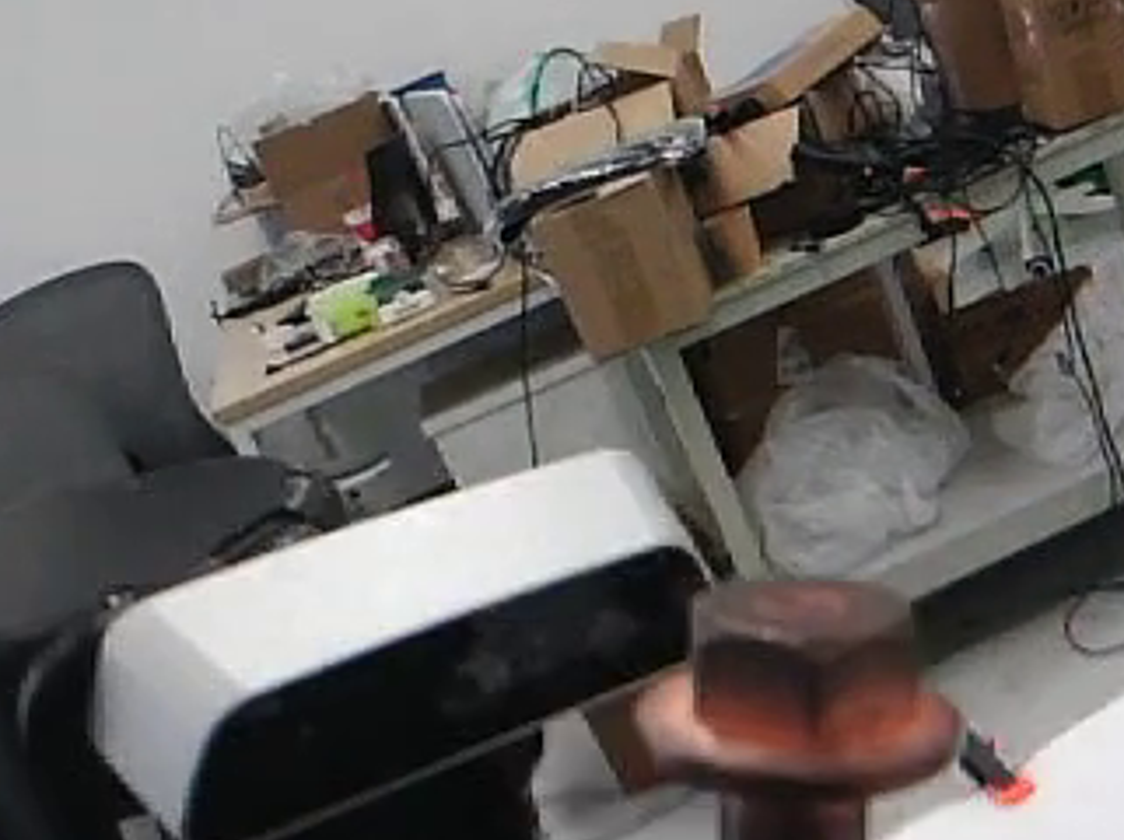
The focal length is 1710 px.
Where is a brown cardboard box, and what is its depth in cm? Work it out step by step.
Pixel: (618, 250)
Edge pixels: (601, 194), (660, 336)
Apparent span = √((660 − 601)² + (336 − 194)²) = 154 px
Physical span ≈ 19.2 cm
Distance from the camera = focal length × physical span ÷ apparent span = 1710 × 19.2 ÷ 154 = 213.2 cm
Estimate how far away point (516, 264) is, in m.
2.807
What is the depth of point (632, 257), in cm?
216.3
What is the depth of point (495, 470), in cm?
274.9
